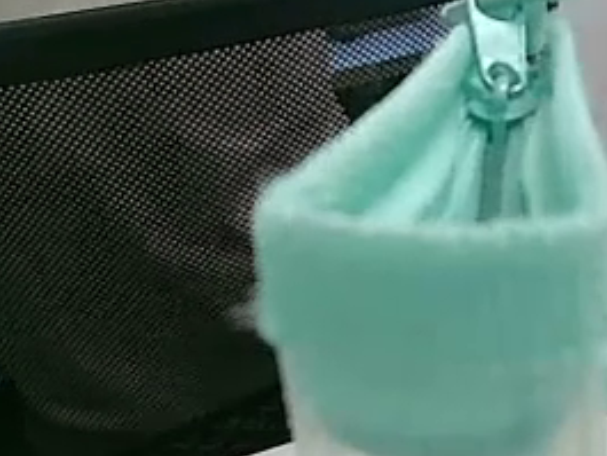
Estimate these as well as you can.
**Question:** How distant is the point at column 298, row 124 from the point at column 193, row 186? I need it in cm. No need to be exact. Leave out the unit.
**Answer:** 8

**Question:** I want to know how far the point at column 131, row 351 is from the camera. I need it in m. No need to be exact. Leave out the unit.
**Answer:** 0.78

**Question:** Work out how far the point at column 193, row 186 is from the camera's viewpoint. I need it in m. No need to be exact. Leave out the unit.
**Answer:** 0.74

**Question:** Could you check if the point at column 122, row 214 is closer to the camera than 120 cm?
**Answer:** Yes

